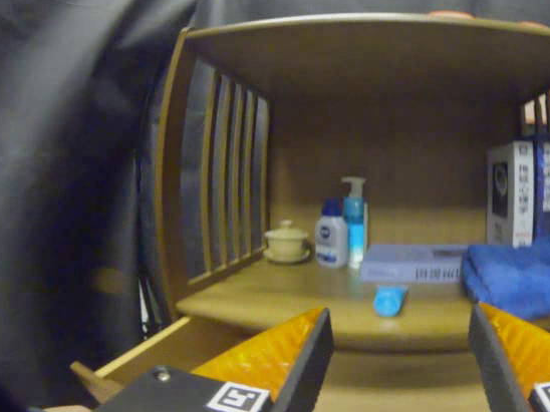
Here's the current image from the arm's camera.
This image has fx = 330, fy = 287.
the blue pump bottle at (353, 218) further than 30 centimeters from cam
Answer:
Yep
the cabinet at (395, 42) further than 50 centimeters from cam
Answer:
Nope
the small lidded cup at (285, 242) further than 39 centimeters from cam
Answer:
Yep
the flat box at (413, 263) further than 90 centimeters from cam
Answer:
Nope
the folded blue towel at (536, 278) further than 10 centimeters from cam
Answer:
Yep
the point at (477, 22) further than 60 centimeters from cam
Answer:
Nope
